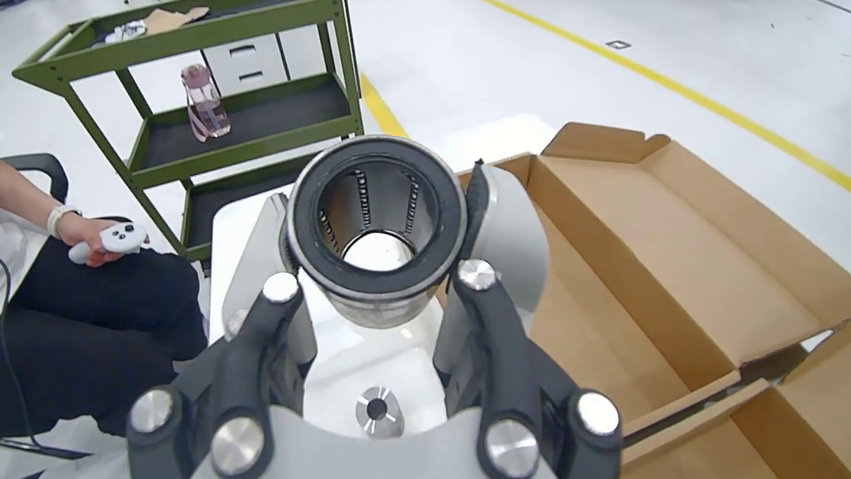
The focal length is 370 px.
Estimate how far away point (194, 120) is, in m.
1.055
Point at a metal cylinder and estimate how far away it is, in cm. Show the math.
Pixel: (378, 411)
Opposite edges: (356, 412), (401, 412)
Size in pixels = 401 - 356 = 45 px
True size: about 4.0 cm
Distance = focal length * true size / size in pixels = 370 * 4.0 / 45 = 32.9 cm
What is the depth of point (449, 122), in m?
1.729
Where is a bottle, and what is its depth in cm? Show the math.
Pixel: (208, 117)
Opposite edges: (191, 65), (215, 137)
Size in pixels = sqrt((215 - 191)^2 + (137 - 65)^2) = 76 px
True size: about 20.9 cm
Distance = focal length * true size / size in pixels = 370 * 20.9 / 76 = 101.7 cm
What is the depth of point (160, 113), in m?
1.141
